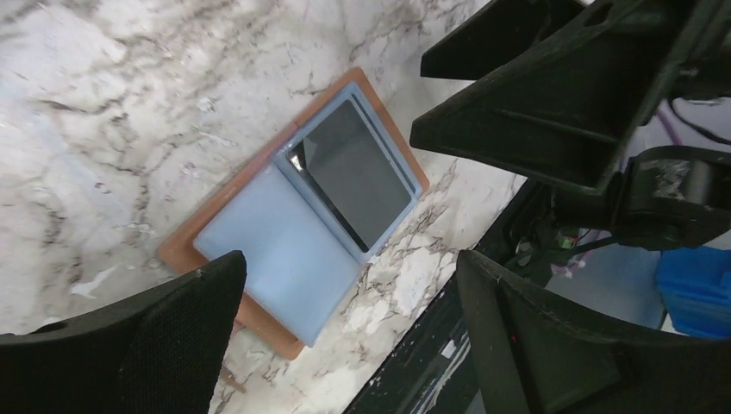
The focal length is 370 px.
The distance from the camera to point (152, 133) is 17.4 cm.
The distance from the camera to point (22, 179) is 14.8 cm.
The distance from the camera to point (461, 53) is 23.0 cm.
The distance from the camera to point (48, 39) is 14.8 cm.
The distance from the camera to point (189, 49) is 18.1 cm.
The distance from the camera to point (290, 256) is 21.6 cm.
